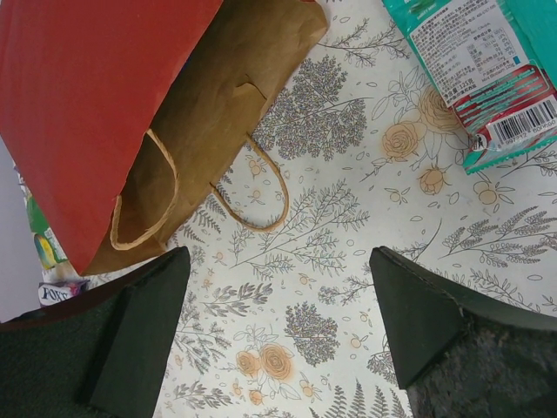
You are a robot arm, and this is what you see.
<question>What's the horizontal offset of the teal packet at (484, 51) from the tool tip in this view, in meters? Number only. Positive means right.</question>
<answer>0.124</answer>
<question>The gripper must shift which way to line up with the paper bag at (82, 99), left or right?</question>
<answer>left</answer>
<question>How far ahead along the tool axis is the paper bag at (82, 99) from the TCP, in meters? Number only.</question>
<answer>0.162</answer>
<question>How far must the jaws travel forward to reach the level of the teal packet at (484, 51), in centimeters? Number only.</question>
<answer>12.7</answer>
